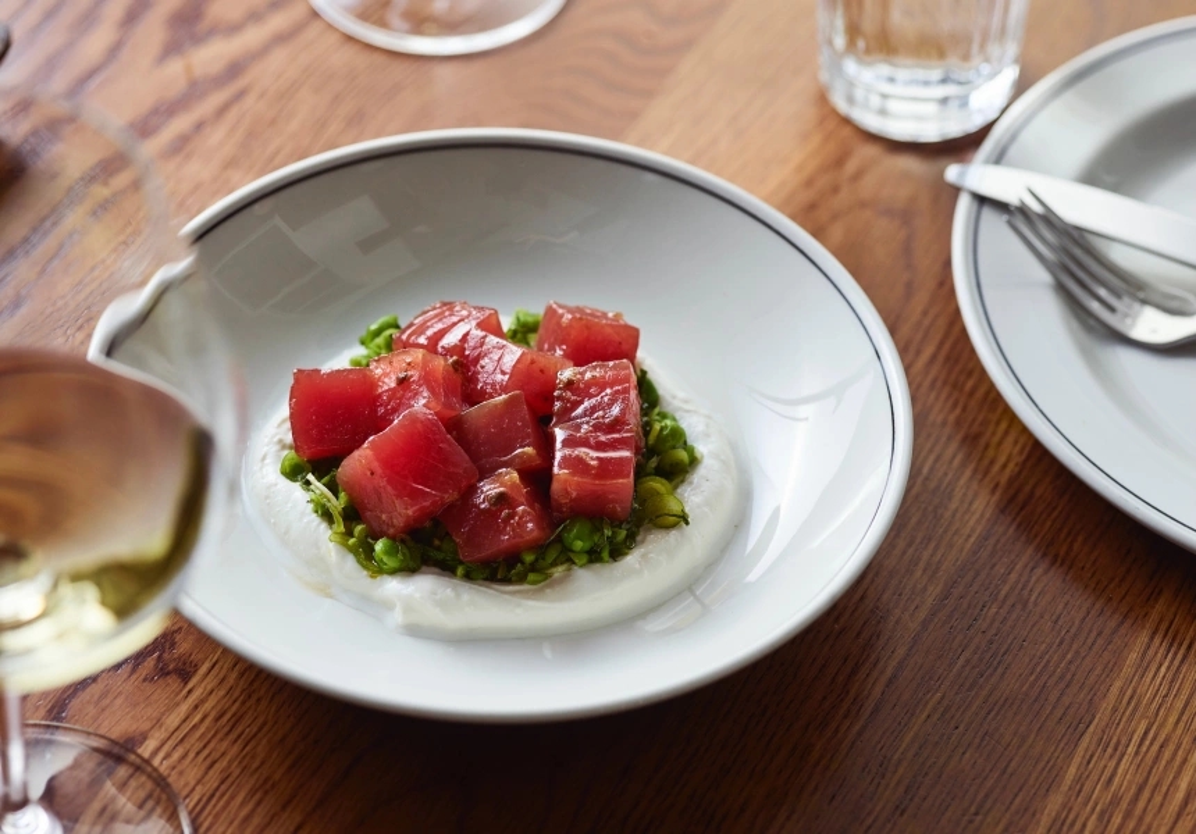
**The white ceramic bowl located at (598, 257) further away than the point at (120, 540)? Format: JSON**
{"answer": true}

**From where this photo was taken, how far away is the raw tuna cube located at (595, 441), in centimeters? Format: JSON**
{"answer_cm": 46.8}

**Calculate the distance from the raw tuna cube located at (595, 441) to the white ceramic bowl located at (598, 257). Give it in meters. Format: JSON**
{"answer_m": 0.098}

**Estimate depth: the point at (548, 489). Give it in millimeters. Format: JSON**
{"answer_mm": 474}

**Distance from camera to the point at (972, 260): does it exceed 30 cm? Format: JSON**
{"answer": true}

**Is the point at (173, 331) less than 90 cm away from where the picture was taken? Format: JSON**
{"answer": true}

